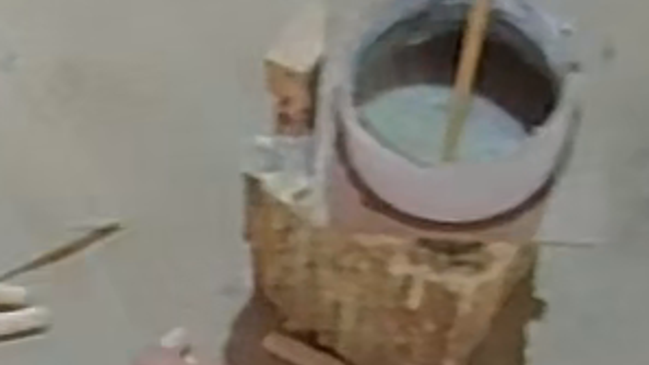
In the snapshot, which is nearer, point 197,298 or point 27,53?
point 197,298

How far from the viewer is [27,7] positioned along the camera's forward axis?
75.2 centimetres

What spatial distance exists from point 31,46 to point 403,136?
298 millimetres

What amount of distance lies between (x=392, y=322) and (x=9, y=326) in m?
0.192

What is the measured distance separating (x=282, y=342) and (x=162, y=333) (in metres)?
0.059

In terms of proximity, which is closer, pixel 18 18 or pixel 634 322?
pixel 634 322

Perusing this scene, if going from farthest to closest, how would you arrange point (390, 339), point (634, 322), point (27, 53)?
point (27, 53) → point (634, 322) → point (390, 339)

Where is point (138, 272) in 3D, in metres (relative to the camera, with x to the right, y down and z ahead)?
(-0.093, 0.045, 0.665)

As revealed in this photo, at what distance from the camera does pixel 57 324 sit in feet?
2.127

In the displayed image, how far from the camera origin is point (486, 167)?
19.83 inches

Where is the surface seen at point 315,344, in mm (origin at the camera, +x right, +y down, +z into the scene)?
(-4, 76, 633)

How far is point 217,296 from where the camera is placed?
654 millimetres

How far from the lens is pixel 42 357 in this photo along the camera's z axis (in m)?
0.639

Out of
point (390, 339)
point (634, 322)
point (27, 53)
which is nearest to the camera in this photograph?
point (390, 339)

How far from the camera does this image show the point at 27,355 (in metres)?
0.640

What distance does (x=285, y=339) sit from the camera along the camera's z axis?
63.8 centimetres

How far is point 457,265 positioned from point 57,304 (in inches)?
8.88

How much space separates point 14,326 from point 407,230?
225 mm

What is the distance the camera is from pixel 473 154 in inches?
20.23

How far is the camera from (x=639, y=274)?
661 millimetres

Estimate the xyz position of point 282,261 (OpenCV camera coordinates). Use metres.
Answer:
(-0.018, 0.035, 0.590)

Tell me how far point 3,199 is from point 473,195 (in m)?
0.285
